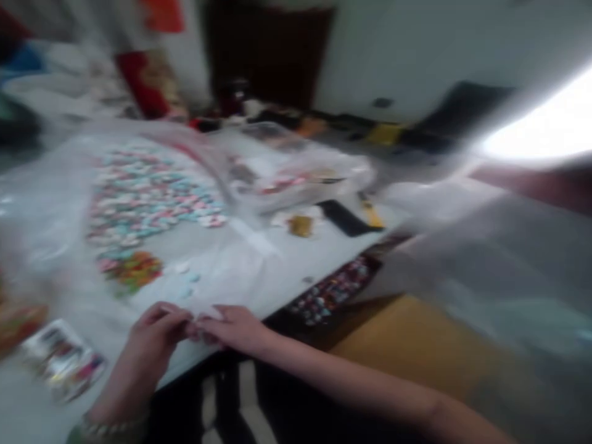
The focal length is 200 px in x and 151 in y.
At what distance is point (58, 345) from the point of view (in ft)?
0.823

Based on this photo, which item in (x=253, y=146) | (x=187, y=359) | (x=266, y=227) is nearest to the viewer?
(x=187, y=359)

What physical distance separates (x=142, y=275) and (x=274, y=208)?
399 millimetres

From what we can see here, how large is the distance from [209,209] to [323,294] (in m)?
0.501

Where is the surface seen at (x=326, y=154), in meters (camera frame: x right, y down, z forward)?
(0.083, -0.268, 0.630)

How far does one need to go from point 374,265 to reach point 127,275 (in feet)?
2.603

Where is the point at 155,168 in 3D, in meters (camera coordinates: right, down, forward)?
(-0.391, -0.204, 0.480)

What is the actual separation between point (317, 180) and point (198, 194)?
328 millimetres

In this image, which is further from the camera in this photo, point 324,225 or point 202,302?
point 324,225

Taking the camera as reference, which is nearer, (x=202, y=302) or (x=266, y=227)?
(x=202, y=302)

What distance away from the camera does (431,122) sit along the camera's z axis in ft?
7.972

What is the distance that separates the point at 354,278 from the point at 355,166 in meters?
0.489

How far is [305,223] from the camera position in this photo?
55.1cm

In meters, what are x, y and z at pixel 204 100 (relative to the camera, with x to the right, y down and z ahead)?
(-0.601, -1.072, 1.208)

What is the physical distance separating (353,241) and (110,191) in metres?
0.659

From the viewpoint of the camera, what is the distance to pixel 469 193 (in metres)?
2.475

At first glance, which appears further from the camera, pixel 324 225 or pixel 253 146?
pixel 253 146

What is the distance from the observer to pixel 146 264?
1.251 ft

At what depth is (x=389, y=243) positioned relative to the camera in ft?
3.176

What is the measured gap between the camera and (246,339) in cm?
24.9

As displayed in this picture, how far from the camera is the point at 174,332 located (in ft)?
0.806

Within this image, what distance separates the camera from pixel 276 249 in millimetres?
493

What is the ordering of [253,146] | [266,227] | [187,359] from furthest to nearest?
[253,146], [266,227], [187,359]
